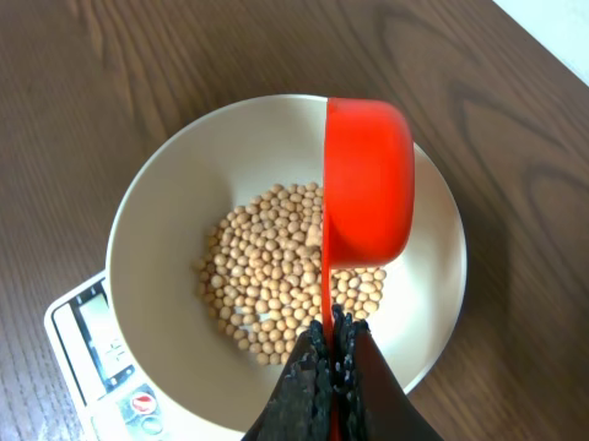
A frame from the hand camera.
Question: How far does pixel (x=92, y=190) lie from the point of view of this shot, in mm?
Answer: 319mm

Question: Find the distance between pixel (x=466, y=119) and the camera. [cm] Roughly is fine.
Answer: 32cm

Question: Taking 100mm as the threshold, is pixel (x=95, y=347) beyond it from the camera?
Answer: yes

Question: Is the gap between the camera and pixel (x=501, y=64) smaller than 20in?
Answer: yes

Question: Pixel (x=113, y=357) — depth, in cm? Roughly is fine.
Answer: 26cm

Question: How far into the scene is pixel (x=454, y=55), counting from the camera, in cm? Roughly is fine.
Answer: 35cm

